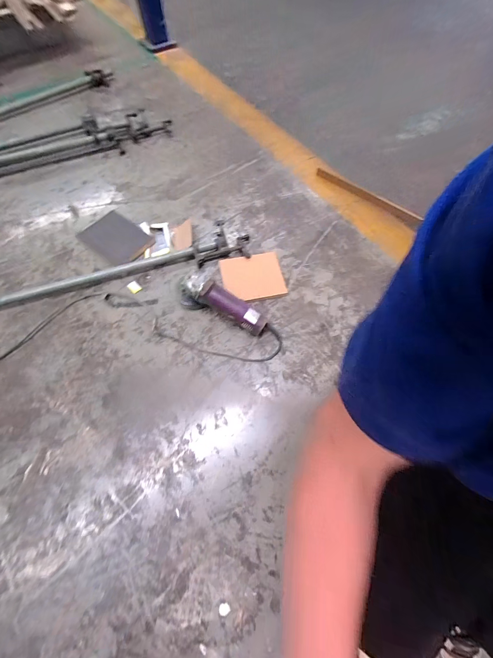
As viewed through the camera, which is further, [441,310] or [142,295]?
[142,295]

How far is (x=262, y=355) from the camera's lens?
0.738 meters

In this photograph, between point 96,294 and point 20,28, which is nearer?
point 96,294

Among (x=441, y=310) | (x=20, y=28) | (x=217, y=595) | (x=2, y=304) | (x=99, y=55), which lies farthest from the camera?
(x=99, y=55)

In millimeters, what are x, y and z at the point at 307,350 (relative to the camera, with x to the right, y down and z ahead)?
(172, 60, 747)

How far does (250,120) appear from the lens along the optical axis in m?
1.202

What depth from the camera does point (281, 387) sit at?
697 millimetres

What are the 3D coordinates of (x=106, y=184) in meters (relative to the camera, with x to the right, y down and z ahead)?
(-0.539, -0.557, 1.017)

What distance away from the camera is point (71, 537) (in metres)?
0.560

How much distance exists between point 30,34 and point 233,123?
1.046 metres

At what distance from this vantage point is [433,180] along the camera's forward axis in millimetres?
1034

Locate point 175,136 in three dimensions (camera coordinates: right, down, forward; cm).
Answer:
(-30.7, -83.2, 114.4)

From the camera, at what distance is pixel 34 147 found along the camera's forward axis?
1.031 meters

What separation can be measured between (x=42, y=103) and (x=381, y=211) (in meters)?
1.563

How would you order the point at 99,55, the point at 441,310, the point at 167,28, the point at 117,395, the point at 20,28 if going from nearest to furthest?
the point at 441,310, the point at 117,395, the point at 20,28, the point at 99,55, the point at 167,28

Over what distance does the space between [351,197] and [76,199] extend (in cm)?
104.2

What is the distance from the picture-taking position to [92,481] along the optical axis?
0.603 m

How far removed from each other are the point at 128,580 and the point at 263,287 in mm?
749

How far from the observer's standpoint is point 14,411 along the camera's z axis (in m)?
0.661

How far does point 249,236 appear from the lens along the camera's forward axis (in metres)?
0.907

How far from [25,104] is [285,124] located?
1187 mm

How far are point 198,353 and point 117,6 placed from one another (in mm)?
2246

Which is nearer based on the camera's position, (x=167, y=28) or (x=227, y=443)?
(x=227, y=443)
